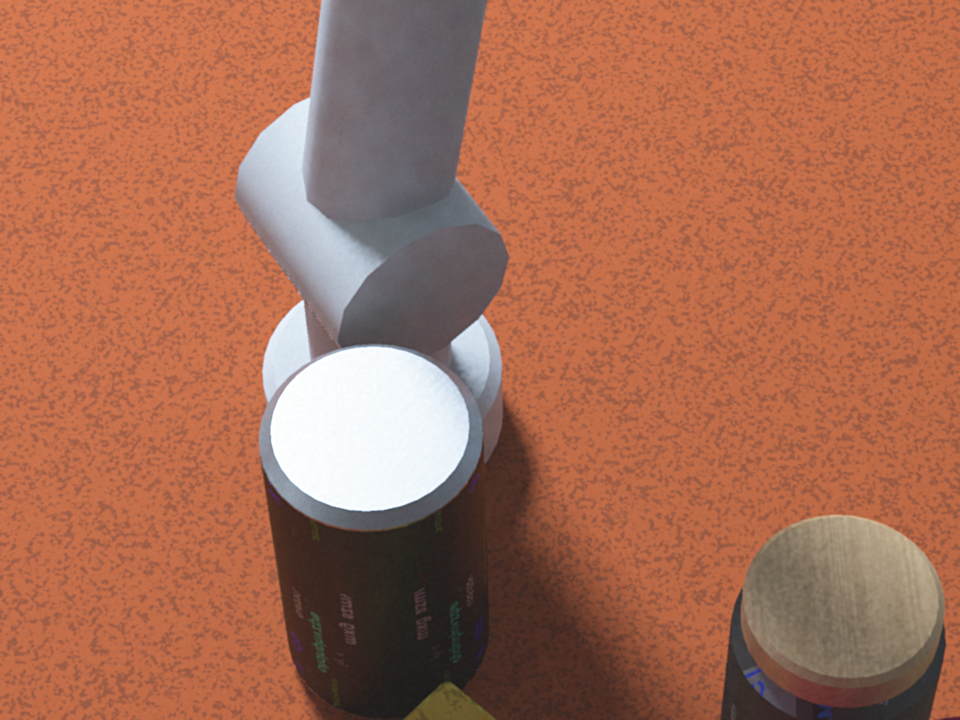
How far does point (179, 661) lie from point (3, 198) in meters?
0.211

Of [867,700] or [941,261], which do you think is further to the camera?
[941,261]

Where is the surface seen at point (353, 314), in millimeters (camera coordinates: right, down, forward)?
(-38, -14, 837)

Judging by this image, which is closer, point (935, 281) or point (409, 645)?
point (409, 645)

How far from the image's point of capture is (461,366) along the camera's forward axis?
92.5 centimetres

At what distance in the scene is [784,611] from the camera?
75.8cm

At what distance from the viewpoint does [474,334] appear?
3.061 feet

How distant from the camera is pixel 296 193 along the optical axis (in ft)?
2.784

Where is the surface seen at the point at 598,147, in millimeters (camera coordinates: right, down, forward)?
(44, -79, 1026)

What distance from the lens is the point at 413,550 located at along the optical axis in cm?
80.3

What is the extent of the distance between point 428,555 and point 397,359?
0.195 feet

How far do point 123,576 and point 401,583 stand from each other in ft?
0.466

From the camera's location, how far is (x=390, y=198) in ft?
2.710

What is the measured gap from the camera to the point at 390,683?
0.863 m

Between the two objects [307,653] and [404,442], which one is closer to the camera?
[404,442]

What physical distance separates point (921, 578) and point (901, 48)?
1.125ft

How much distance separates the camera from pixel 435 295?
854 millimetres
